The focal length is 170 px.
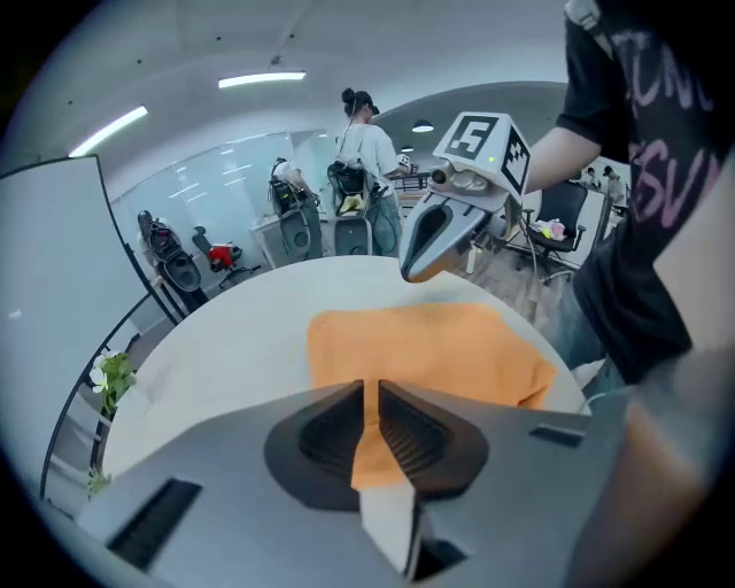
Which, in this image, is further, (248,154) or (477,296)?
(248,154)

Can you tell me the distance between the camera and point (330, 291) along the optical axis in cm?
39.7

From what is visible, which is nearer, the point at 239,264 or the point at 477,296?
the point at 477,296

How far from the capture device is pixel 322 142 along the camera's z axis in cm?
304.1

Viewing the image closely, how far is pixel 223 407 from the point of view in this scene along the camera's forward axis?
194mm

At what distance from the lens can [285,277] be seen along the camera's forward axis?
1.688 feet

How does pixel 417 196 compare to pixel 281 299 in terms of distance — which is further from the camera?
pixel 417 196

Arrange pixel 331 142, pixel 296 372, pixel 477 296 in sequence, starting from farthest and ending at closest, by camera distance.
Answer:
1. pixel 331 142
2. pixel 477 296
3. pixel 296 372

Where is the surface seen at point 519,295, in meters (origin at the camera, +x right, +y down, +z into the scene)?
(1.339, -0.010, 1.246)

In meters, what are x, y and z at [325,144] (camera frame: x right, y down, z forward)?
(-0.954, -3.428, 3.074)

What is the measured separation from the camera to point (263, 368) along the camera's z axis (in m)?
0.249

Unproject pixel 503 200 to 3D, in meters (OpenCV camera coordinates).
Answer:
(0.121, -0.086, 0.120)

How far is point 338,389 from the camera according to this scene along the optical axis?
0.095 metres

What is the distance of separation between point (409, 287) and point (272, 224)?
2516 mm

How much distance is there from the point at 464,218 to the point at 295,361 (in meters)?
0.293

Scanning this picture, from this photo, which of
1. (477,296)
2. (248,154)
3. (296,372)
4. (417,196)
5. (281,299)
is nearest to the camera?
(296,372)

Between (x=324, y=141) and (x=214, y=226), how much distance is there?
2917mm

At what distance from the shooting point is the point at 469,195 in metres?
0.145

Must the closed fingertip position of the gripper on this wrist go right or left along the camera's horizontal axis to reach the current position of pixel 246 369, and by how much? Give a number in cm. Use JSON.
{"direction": "left", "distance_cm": 21.9}

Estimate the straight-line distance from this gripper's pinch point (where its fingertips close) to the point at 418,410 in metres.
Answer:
0.043

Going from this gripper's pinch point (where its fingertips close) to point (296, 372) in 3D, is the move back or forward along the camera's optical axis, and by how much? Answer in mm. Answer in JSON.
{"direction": "forward", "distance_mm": 124}

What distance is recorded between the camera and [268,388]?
0.711 ft

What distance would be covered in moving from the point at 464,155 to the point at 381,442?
289 mm

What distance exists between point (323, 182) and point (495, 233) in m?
4.444

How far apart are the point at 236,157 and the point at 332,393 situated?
3875mm

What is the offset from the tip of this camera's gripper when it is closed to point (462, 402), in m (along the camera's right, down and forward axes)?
(0.036, -0.003, -0.042)

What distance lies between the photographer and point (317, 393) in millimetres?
88
